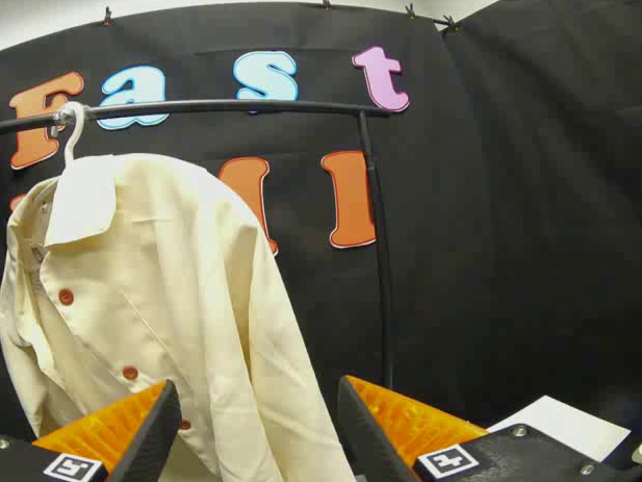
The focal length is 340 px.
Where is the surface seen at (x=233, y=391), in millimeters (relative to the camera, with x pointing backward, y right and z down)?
(-212, -58, 125)

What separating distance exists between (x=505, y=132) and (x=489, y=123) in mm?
77

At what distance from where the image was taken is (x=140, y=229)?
0.263m

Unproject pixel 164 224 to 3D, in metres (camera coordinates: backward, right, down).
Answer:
(-0.254, -0.129, -0.016)

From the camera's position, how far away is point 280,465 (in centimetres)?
24.3

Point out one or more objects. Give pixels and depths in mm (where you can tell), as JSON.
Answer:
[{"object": "cream shirt", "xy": [151, 311], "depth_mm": 274}, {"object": "black rail", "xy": [228, 106], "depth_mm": 386}, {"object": "white hanger", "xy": [70, 132]}]

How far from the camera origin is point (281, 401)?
0.240 m

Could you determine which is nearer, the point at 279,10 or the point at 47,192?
the point at 47,192

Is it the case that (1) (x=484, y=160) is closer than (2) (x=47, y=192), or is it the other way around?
(2) (x=47, y=192)

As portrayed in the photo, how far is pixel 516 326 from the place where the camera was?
3.860 ft

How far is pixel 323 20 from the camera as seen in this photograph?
37.44 inches

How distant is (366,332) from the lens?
105.6 cm

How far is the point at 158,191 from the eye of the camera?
253mm

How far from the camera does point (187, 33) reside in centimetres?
84.9

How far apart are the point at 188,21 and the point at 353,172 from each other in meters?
0.834

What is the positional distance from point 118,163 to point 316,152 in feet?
2.535

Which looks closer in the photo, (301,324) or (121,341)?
(121,341)

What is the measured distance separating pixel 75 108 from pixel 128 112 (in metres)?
0.068
